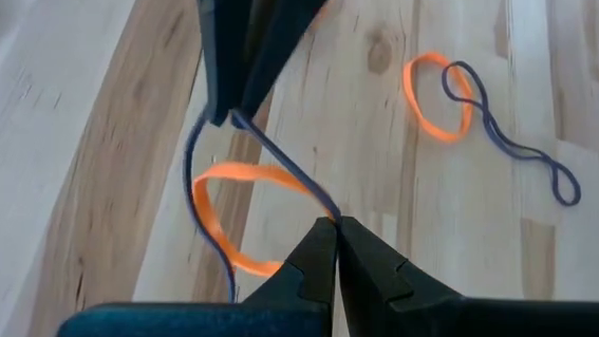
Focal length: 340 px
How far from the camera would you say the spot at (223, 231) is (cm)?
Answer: About 17.5 cm
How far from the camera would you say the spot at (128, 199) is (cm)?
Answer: About 16.7 cm
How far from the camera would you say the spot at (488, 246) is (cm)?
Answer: About 21.6 cm
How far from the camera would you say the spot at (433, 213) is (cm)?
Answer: About 21.1 cm
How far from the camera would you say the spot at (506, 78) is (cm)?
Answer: About 26.2 cm
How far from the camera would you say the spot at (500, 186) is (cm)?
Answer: About 23.1 cm
